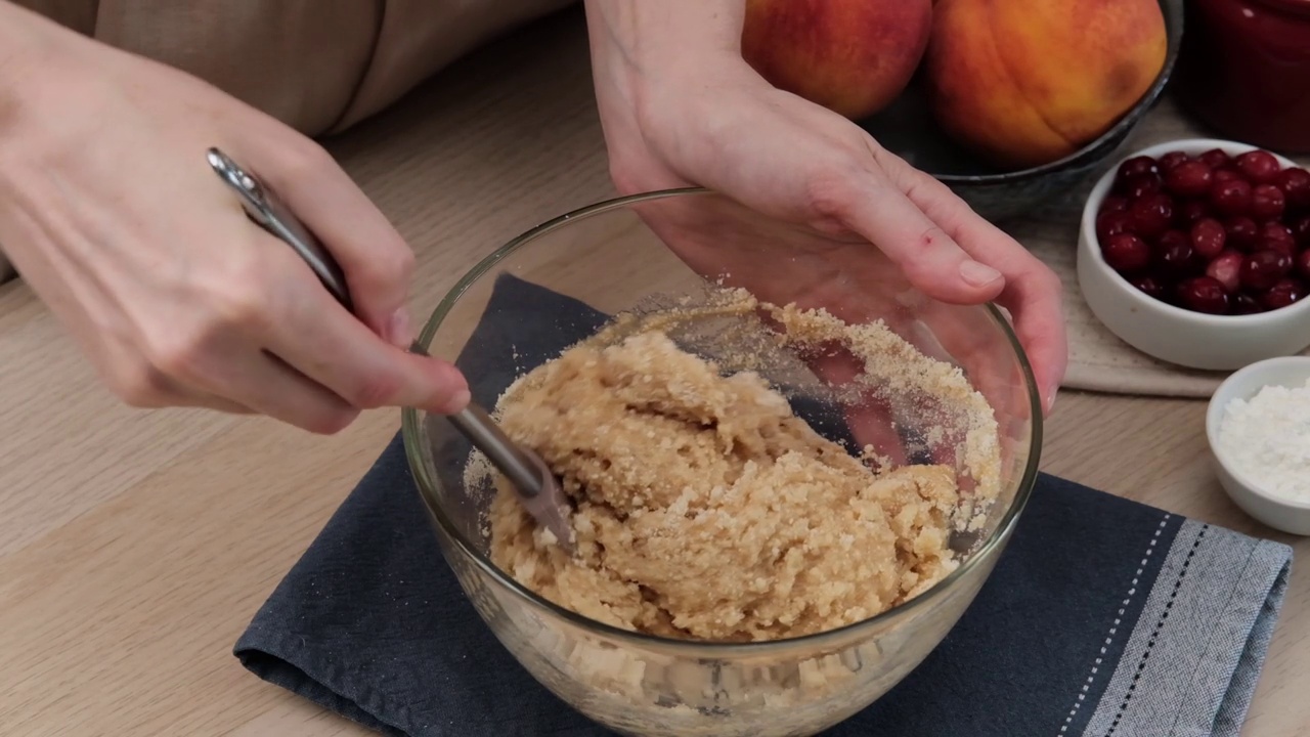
### Tell me how far it is between the crumbly dough near (709, 503) and the gray cloth napkin near (997, 672). Reply in plain English.
distance from the crumbly dough near (709, 503) to the gray cloth napkin near (997, 672) is roughly 11.3 centimeters

### At what distance from the camera does the gray cloth napkin appear? Reply in plain English.
The gray cloth napkin appears at a camera distance of 60.4 centimeters.

### Looking at this photo, what's the depth of the crumbly dough? Reply in plain English.
Along the camera's viewing axis, the crumbly dough is 59.3 centimeters out.

